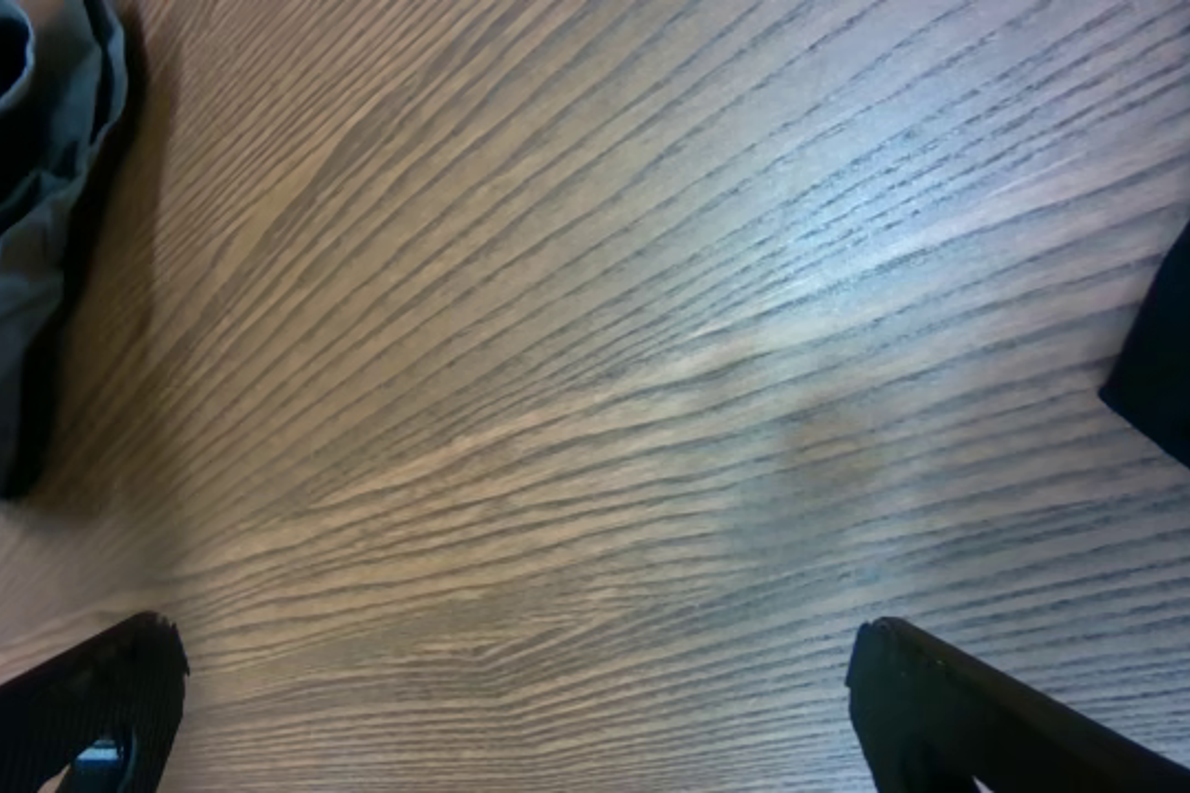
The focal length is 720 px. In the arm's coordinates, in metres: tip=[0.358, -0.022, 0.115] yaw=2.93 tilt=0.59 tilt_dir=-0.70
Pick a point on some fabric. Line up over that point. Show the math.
Fabric: at (1166, 388)
Spot straight below the gripper: (743, 455)
Error right in the image: about 0.086 m
Error up in the image: about 0.028 m
Image right, in the arm's axes = (cos(yaw), sin(yaw)) = (cos(2.93), sin(2.93)) = (-0.978, 0.210)
Image up, in the arm's axes = (-sin(yaw), cos(yaw)) = (-0.210, -0.978)
Move = error right * image right + error up * image up = 0.086 * (-0.978, 0.210) + 0.028 * (-0.210, -0.978) = (-0.090, -0.009) m
Target = tip + move = (0.358, -0.022) + (-0.090, -0.009) = (0.268, -0.031) m
Length of the move = sqrt((-0.090)^2 + (-0.009)^2) = 0.090 m
Already lined up (within 0.02 m)? 0.090 >= 0.02, so no
